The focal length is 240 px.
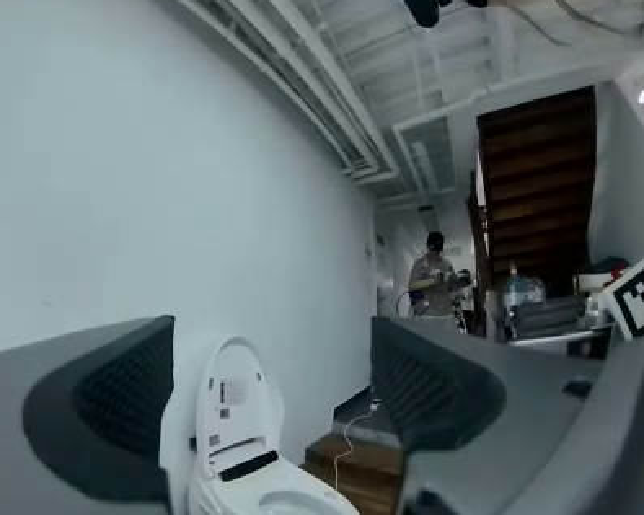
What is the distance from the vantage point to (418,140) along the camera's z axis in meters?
2.07

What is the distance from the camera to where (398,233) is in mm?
4270

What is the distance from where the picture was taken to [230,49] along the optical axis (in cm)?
109.8

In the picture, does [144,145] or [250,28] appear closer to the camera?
[144,145]

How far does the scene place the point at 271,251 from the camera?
1.32 m

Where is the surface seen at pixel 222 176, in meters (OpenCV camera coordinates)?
(-0.462, -0.370, 1.040)

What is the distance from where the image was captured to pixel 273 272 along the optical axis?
132.1 centimetres

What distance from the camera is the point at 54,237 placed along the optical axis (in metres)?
0.46

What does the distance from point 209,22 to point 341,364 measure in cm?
244.0

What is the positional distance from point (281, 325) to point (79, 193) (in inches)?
44.11

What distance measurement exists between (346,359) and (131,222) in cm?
185.5

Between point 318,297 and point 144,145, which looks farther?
point 318,297

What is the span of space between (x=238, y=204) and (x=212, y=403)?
2.848 feet

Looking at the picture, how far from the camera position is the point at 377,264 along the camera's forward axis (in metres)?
2.98

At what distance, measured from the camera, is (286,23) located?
1124 mm

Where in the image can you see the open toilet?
(264,504)

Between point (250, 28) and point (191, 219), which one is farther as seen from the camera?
point (250, 28)

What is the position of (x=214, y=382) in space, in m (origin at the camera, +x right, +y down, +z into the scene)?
(-0.387, 0.495, 0.870)
